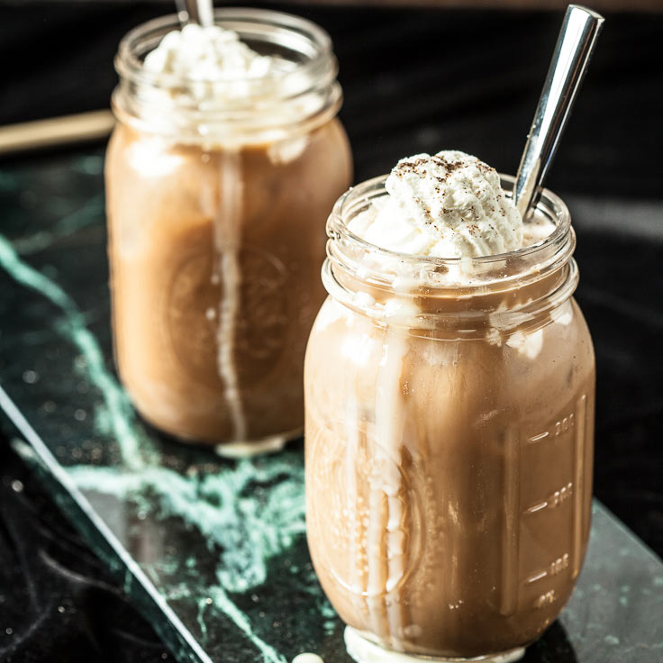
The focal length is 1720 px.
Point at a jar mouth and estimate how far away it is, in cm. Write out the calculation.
Pixel: (448, 276)
Edge pixels: (323, 267), (576, 276)
Size in pixels = √((576 - 323)² + (276 - 267)²) = 253 px
True size ≈ 6.9 cm
Distance = focal length · true size / size in pixels = 1720 · 6.9 / 253 = 46.9 cm
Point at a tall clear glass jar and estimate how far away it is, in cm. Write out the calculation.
Pixel: (221, 232)
Edge pixels: (206, 441), (239, 9)
Size in pixels = √((239 - 206)² + (441 - 9)²) = 433 px
True size ≈ 15.0 cm
Distance = focal length · true size / size in pixels = 1720 · 15.0 / 433 = 59.6 cm
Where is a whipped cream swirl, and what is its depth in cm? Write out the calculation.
Pixel: (442, 210)
Edge pixels: (358, 215), (520, 213)
Size in pixels = √((520 - 358)² + (215 - 213)²) = 162 px
True size ≈ 4.4 cm
Distance = focal length · true size / size in pixels = 1720 · 4.4 / 162 = 46.7 cm
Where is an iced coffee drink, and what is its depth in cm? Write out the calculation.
Pixel: (449, 414)
Edge pixels: (449, 151), (449, 656)
Size in pixels = 656 - 151 = 505 px
True size ≈ 14.0 cm
Distance = focal length · true size / size in pixels = 1720 · 14.0 / 505 = 47.7 cm
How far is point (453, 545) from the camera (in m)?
0.482
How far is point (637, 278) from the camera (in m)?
0.775
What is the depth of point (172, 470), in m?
0.624
